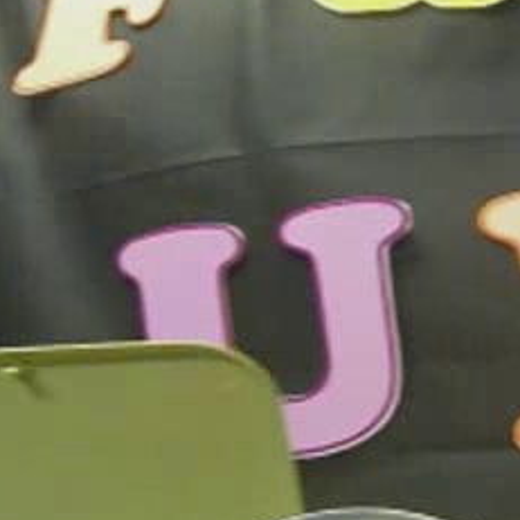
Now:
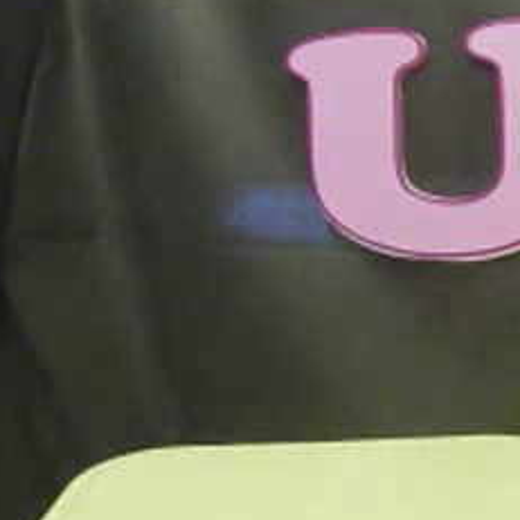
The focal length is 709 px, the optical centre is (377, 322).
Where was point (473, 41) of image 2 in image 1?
[287, 232]
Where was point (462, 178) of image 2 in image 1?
[293, 376]
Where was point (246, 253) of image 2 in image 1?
hidden
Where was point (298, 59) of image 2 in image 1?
[127, 259]
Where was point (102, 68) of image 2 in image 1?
out of view
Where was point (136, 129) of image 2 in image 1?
out of view
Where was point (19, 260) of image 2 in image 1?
out of view
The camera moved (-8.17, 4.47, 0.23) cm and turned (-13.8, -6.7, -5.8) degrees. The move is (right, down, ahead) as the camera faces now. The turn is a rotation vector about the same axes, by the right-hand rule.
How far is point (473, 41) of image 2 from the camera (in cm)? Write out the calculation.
Same point in image 1: (287, 232)
Lens distortion: too large to triangulate
Estimated depth ≈ 62.5 cm
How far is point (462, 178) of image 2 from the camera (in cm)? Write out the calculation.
Same point in image 1: (293, 376)
Lens distortion: too large to triangulate
Estimated depth ≈ 67.0 cm
